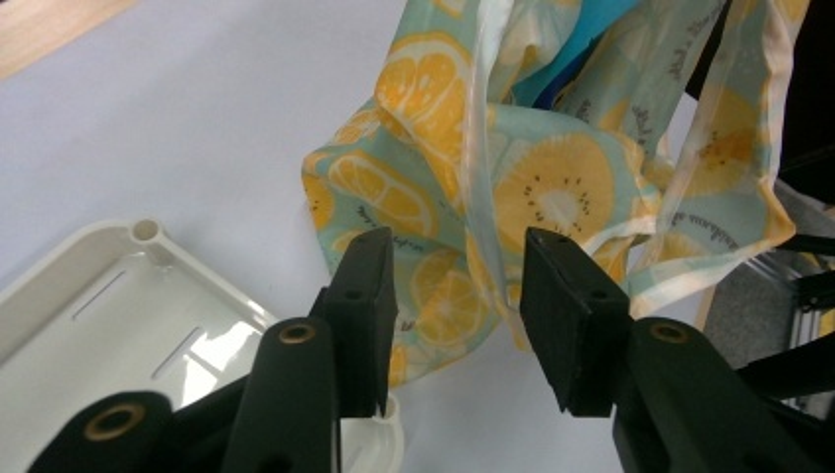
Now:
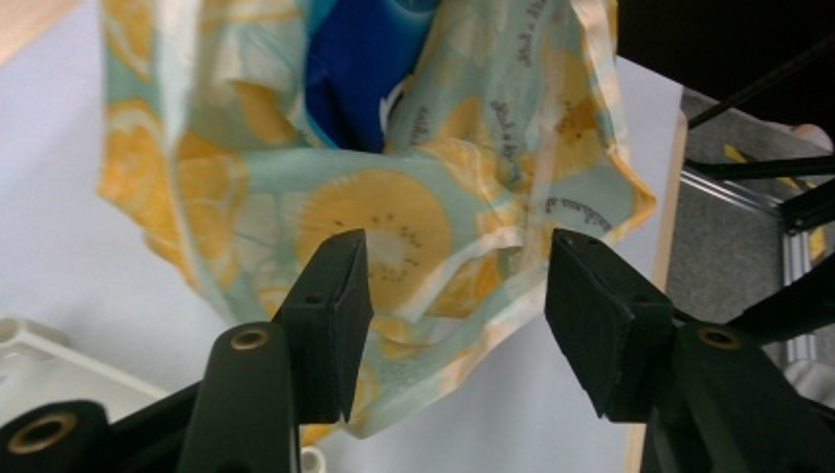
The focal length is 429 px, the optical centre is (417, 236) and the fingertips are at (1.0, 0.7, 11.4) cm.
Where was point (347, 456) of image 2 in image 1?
[414, 403]
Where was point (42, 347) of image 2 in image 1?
[172, 251]
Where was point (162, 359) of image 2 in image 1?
[257, 288]
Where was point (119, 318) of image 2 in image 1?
[225, 241]
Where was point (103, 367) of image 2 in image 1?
[217, 278]
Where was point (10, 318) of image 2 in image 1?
[152, 220]
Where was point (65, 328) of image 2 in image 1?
[181, 240]
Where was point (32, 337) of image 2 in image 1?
[165, 240]
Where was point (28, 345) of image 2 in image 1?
[161, 247]
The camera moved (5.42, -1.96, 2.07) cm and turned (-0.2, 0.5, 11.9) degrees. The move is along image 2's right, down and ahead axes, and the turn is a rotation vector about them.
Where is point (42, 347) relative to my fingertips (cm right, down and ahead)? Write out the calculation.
Same point in image 1: (172, 251)
Lens distortion: small
With the camera's turn undone = (172, 251) rotated by (0.2, -0.5, -11.9) degrees = (175, 300)
Disparity in x = 175 - 42 = 133 px
Pixels from centre = 175 - 417 = -242 px
Depth = (focal length · move right - pixels from centre · move ahead) / disparity = (429 · 5.42 - (-242) · 2.07) / 133 = (2325.18 - (-500.94)) / 133 = 2826.12 / 133 = 21.2 cm
Right of the camera ≈ -18.8 cm
Down from the camera ≈ 5.6 cm
From the fingertips = (right, down, depth) - fingertips = (-18.8, 5.6, 21.2) - (1.0, 0.7, 11.4) = (-19.8, 4.9, 9.8) cm
Between the fingers? no
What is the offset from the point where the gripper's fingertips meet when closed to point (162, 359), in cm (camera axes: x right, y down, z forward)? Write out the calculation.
Same point in image 1: (257, 288)
Lens distortion: small
With the camera's turn undone = (257, 288) rotated by (0.2, -0.5, -11.9) degrees = (267, 319)
Disparity in x = 267 - 162 = 105 px
Pixels from centre = 267 - 417 = -150 px
Depth = (focal length · move right - pixels from centre · move ahead) / disparity = (429 · 5.42 - (-150) · 2.07) / 105 = (2325.18 - (-310.5)) / 105 = 2635.68 / 105 = 25.1 cm
Right of the camera ≈ -15.1 cm
Down from the camera ≈ 7.3 cm
From the fingertips = (right, down, depth) - fingertips = (-15.1, 7.3, 25.1) - (1.0, 0.7, 11.4) = (-16.1, 6.6, 13.7) cm
Between the fingers? no
